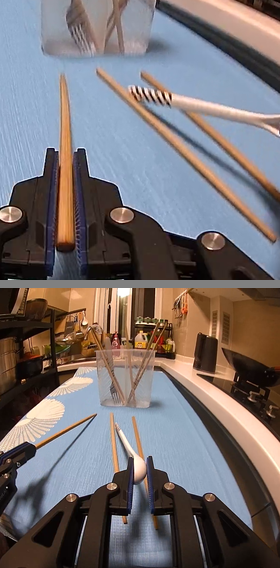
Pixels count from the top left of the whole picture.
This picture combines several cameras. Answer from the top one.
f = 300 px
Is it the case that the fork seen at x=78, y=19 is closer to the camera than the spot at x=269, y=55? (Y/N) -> Y
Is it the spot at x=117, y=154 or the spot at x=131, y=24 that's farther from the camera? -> The spot at x=131, y=24
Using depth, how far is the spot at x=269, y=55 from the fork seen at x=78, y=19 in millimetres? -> Around 280 millimetres
